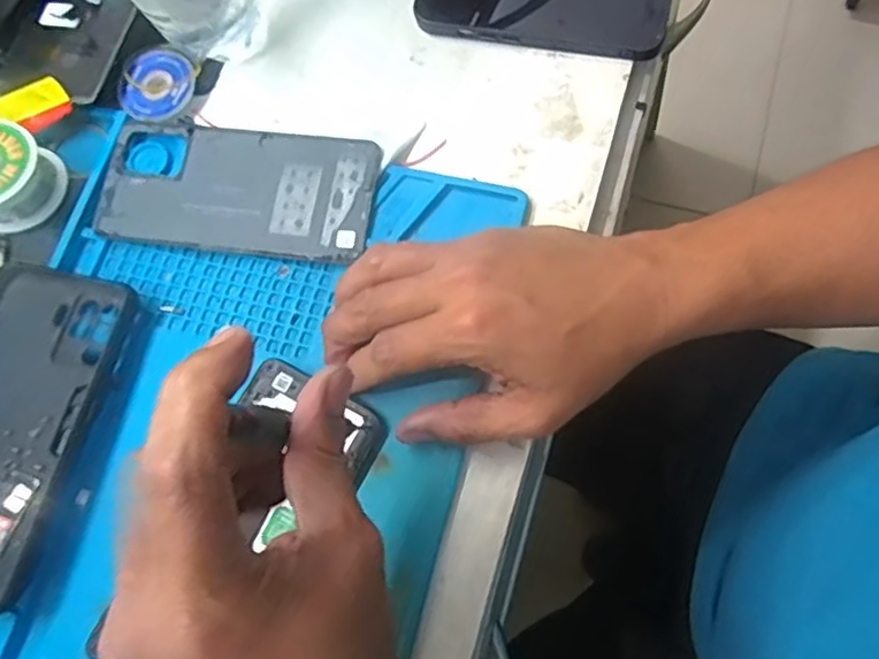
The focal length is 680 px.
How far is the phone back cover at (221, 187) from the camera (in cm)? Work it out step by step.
Edge pixels: (105, 180), (373, 204)
Actual size ~ 14.9 cm
Apparent size = sqrt((373 - 105)**2 + (204 - 180)**2) = 269 px
Depth = focal length * actual size / apparent size = 680 * 14.9 / 269 = 37.7 cm
